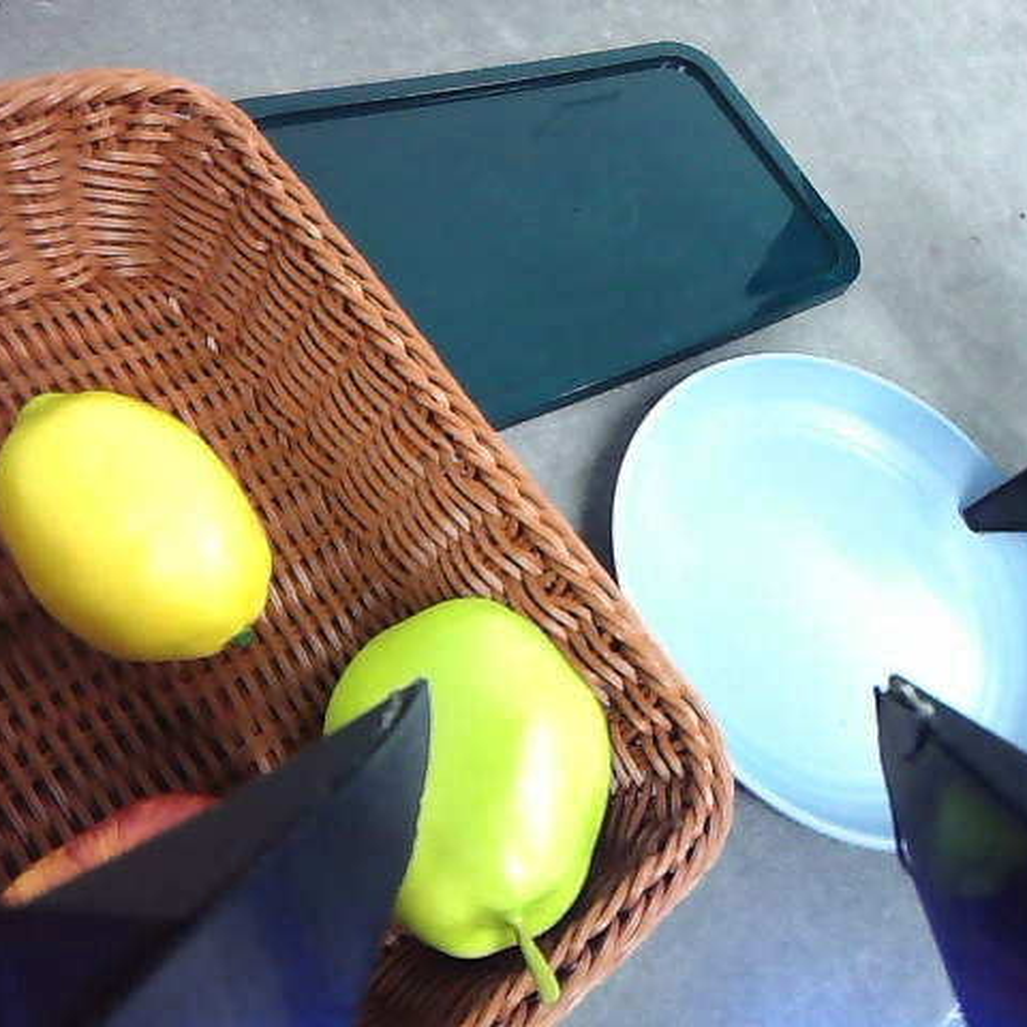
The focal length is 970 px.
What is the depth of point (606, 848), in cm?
25.9
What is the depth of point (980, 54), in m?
0.66
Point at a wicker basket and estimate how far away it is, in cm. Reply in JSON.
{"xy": [366, 409], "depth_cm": 29.8}
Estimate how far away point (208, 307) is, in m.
0.33
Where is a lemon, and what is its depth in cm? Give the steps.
Location: (131, 525)
Edge pixels: (18, 419), (237, 639)
Size in the image = √((237 - 18)² + (639 - 419)²) = 310 px
True size ≈ 7.5 cm
Distance from the camera = focal length · true size / size in the image = 970 · 7.5 / 310 = 23.5 cm
